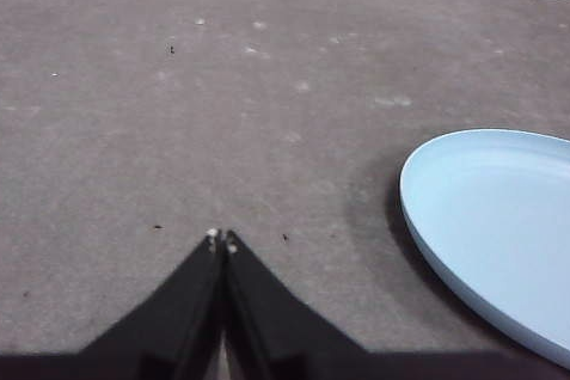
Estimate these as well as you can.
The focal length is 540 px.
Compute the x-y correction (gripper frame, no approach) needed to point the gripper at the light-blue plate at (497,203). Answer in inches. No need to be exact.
right by 7 inches, down by 4 inches
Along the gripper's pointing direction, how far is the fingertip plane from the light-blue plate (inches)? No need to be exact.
8 inches
